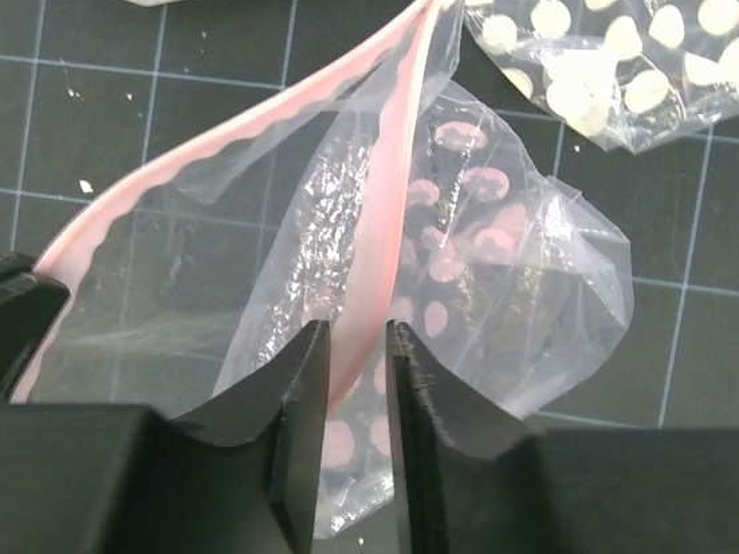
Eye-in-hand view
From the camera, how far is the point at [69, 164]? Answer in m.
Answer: Around 0.419 m
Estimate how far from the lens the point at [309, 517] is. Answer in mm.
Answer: Around 118 mm
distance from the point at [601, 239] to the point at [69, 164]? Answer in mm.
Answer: Around 418 mm
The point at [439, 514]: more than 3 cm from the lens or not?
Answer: Yes
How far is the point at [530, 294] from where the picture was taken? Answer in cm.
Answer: Around 38.8 cm
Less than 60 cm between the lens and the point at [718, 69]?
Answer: Yes
